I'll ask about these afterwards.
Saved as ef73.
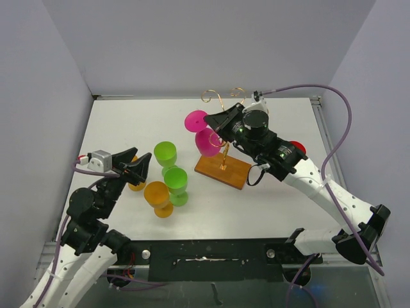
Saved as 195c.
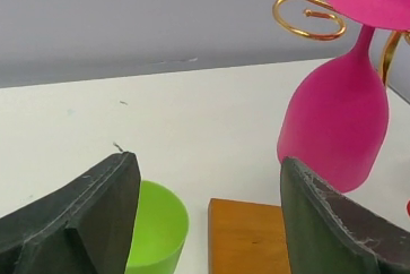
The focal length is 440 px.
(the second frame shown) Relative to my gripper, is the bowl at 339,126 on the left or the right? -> With respect to the fingers, the bowl at 339,126 is located on the right.
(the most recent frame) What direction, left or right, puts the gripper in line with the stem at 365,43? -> To reach the stem at 365,43, the hand has to go right.
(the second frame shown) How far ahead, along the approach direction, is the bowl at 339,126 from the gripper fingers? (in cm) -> Along where the gripper points, the separation between its tips and the bowl at 339,126 is 11.4 centimetres.
